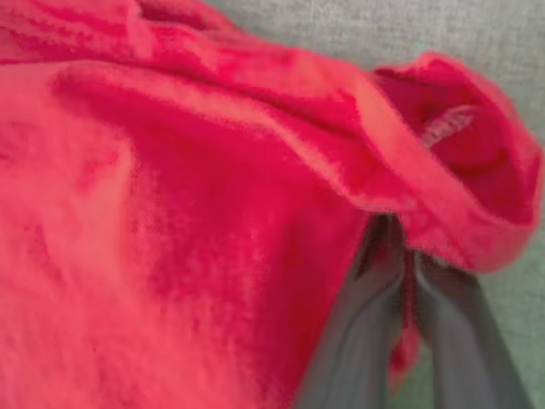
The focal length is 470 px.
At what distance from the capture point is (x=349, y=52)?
0.124 meters

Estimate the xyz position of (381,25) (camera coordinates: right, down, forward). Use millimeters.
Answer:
(29, -49, 121)

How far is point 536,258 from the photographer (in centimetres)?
10.4

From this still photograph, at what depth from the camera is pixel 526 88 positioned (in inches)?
4.13

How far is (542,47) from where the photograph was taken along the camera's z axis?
10.3cm

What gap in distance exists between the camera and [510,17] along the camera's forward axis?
0.107 m

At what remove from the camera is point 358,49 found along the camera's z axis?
0.123 metres

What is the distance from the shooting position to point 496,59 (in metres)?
0.108

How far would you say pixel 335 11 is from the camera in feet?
0.414

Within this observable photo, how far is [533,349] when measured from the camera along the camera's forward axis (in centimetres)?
10.4
